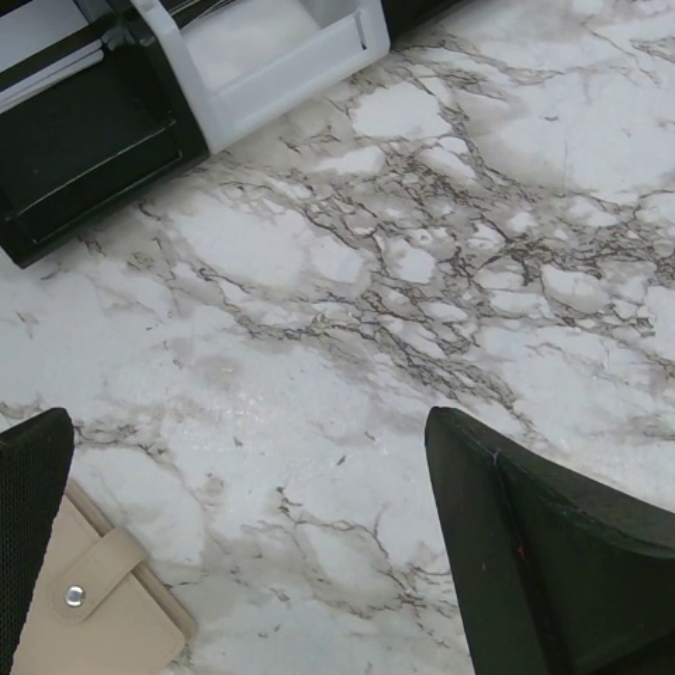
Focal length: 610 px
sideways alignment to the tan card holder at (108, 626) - Left 7 cm
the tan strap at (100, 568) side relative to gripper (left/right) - Left
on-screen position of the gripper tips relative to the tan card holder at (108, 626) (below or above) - Above
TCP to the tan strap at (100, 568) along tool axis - 2 cm
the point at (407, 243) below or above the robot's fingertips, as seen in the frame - Above
